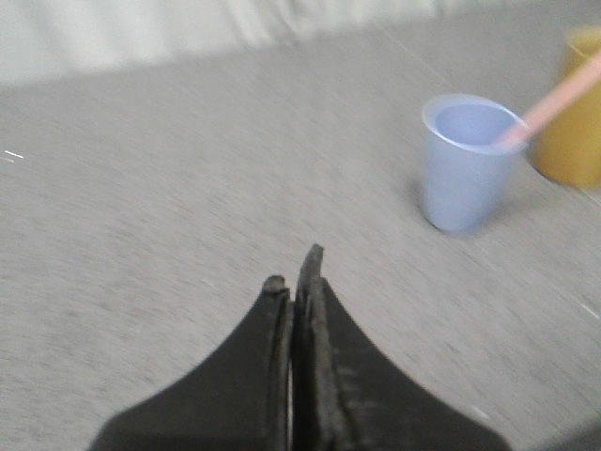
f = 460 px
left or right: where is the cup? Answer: right
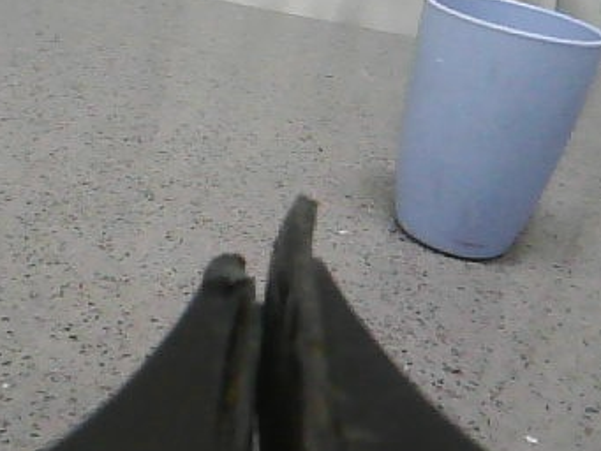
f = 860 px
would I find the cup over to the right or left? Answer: right
